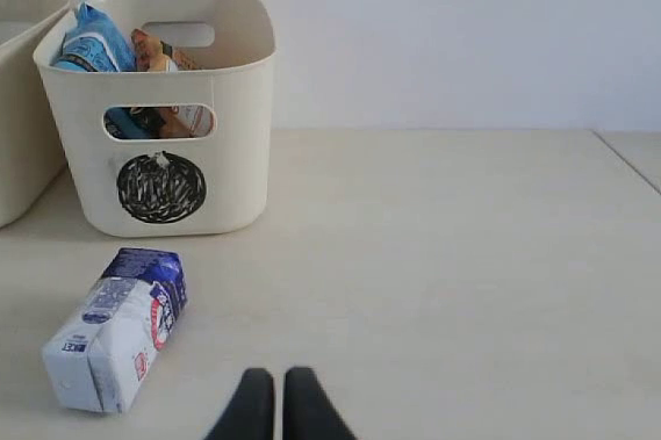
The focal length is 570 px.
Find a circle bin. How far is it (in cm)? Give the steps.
Location: (225, 163)
Edges: (56, 118), (270, 118)
Apparent size = 270 - 56 = 214 px
True size ≈ 15.6 cm
Depth = focal length × true size / apparent size = 570 × 15.6 / 214 = 41.6 cm
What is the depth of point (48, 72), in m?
0.40
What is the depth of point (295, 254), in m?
0.46
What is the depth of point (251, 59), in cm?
57.1
